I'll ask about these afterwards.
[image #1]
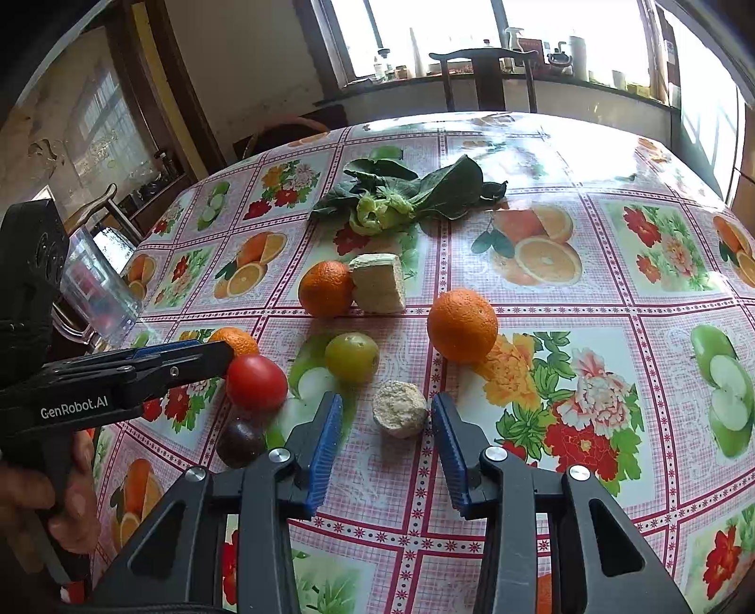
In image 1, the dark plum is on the left.
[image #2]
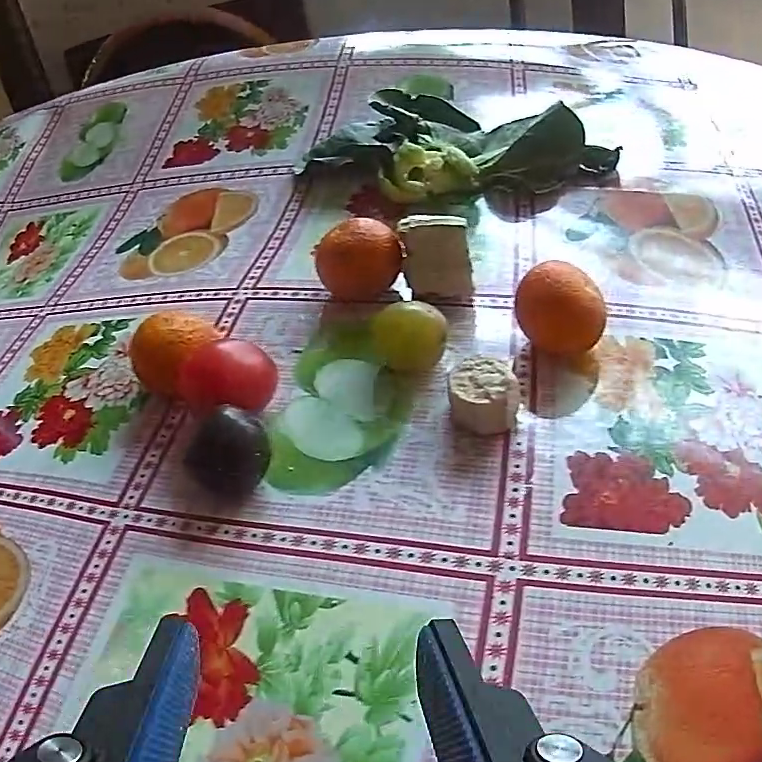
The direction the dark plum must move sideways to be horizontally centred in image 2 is right.
